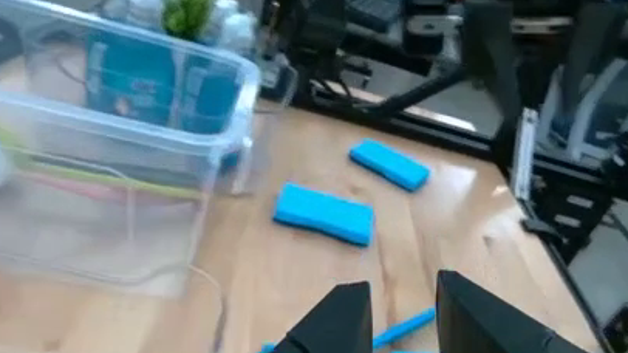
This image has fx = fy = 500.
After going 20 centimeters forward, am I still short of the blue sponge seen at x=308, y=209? yes
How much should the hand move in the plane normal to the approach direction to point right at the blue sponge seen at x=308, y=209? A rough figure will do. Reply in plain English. Move 6 centimeters left and 13 centimeters down.
